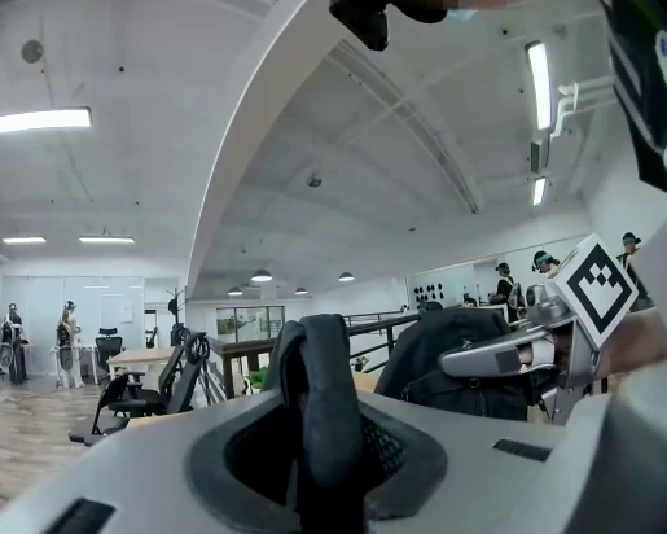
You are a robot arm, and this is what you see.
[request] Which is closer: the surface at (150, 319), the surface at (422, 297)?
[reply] The surface at (150, 319)
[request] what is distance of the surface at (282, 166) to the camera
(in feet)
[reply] 10.9 feet
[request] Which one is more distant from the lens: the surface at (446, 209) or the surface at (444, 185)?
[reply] The surface at (446, 209)
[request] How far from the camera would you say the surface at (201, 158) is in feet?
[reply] 8.7 feet
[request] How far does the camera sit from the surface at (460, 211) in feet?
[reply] 18.2 feet
